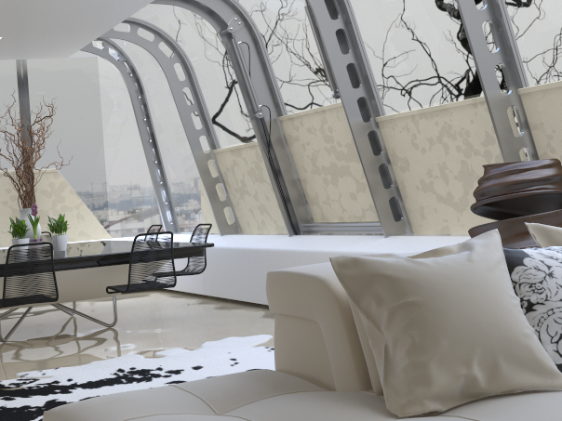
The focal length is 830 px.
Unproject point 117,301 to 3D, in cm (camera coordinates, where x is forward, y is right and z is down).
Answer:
(996, -199, 111)

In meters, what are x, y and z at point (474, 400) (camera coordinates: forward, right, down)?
(2.50, 0.57, 0.56)

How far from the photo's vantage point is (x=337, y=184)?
7780 mm

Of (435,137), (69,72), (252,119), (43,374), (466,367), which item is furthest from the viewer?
(69,72)

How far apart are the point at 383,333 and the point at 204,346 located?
3982 millimetres

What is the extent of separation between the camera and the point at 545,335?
8.79 feet

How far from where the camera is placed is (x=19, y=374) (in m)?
5.71

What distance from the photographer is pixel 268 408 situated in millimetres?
2534

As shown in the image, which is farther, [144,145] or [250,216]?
[144,145]

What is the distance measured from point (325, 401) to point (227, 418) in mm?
300

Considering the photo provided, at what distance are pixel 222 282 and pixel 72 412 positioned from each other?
6.50 metres

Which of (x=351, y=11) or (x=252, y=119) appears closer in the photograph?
(x=351, y=11)

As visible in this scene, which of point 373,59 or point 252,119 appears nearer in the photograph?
point 373,59

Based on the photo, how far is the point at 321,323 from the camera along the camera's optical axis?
2904mm

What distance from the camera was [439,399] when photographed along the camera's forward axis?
245 centimetres

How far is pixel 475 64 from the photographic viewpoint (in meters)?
5.54

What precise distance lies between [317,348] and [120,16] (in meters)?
5.32

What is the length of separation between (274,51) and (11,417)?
4597 millimetres

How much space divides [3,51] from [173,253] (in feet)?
10.7

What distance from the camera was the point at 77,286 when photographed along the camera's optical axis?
721cm

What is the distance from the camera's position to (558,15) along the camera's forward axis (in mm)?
5252

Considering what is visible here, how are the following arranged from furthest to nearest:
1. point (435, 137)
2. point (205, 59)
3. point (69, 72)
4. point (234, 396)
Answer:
1. point (69, 72)
2. point (205, 59)
3. point (435, 137)
4. point (234, 396)

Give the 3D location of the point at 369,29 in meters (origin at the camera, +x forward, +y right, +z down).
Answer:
(6.72, 0.72, -1.47)
